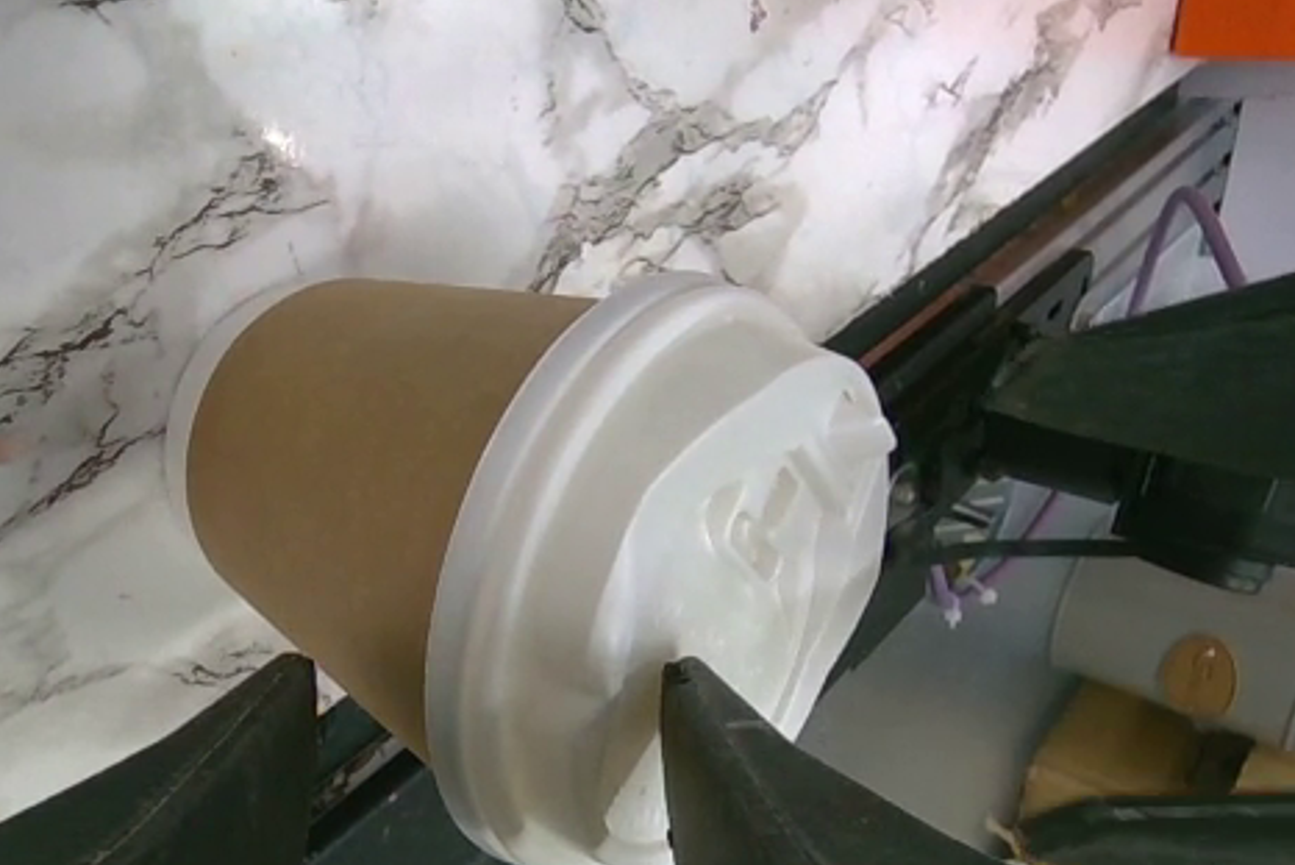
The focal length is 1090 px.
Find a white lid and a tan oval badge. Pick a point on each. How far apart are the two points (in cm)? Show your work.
White lid: at (676, 499), depth: about 13.0 cm
Tan oval badge: at (1201, 680), depth: about 63.4 cm
Difference across the image: about 38.6 cm
Depth difference = 63.4 - 13.0 = 50.4 cm
Distance = sqrt(difference across the image^2 + depth difference^2) = sqrt(38.6^2 + 50.4^2) = 63.5 cm
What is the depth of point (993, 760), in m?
0.68
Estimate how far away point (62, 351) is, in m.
0.18
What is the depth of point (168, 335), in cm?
19.0
